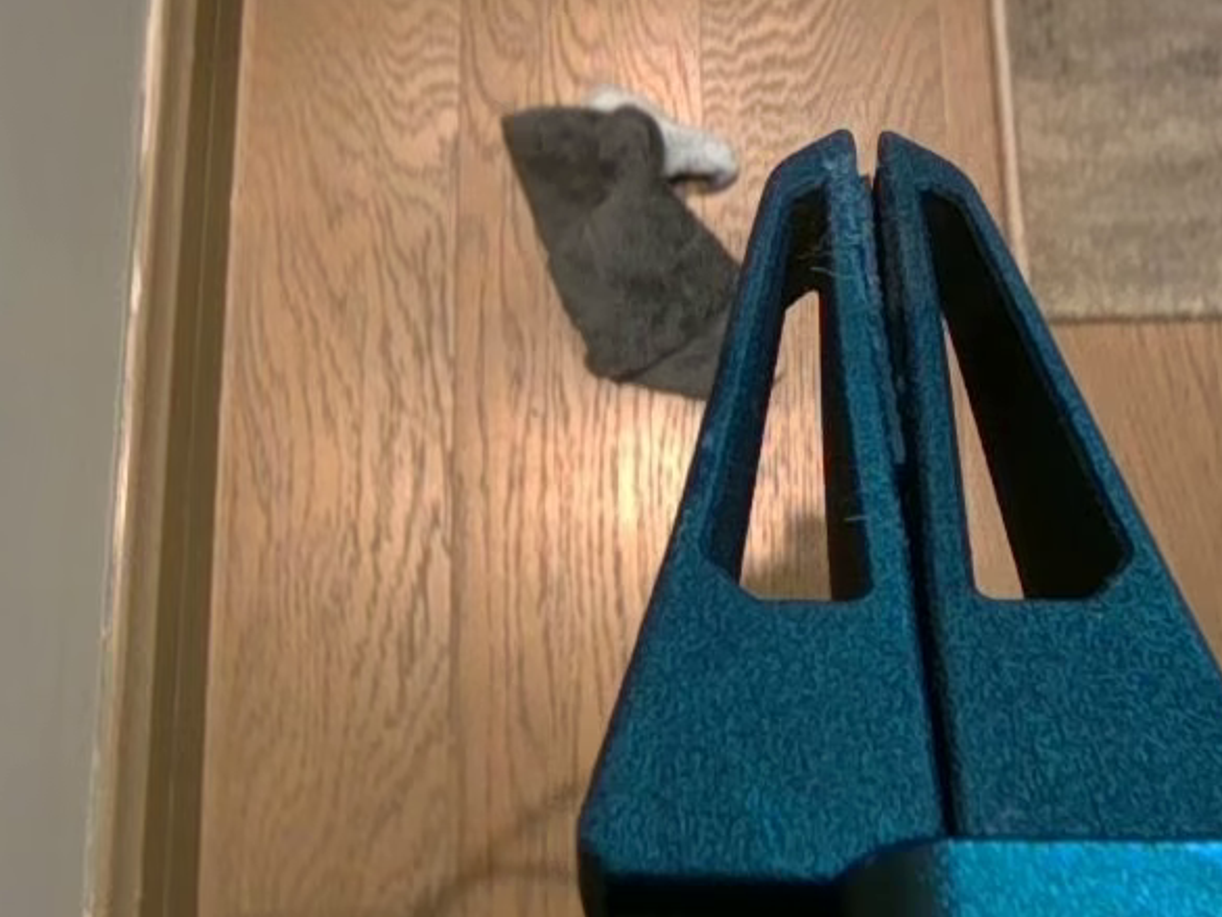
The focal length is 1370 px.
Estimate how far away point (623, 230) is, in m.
0.65
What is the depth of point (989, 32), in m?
0.72
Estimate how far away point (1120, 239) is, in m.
0.70
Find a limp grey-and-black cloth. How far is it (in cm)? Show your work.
Position in the image: (640, 268)
Opposite edges: (586, 109), (690, 396)
Size in pixels = √((690 - 586)² + (396 - 109)²) = 305 px
Real size ≈ 15.4 cm
Depth = focal length × real size / size in pixels = 1370 × 15.4 / 305 = 69.2 cm
